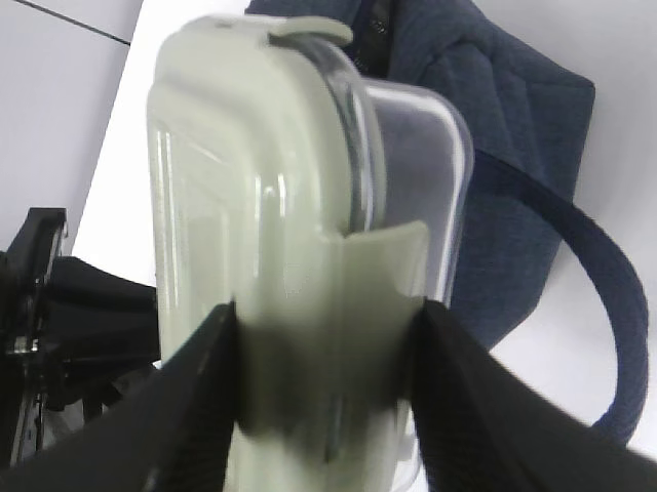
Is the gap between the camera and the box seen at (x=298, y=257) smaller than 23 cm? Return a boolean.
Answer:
True
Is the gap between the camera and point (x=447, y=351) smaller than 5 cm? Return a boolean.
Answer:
False
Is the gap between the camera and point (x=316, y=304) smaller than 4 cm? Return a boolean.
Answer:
False
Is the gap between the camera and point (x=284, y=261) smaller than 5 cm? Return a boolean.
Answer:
False
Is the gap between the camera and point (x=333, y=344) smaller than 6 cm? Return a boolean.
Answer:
False
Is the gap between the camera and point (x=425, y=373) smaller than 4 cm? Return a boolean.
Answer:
False
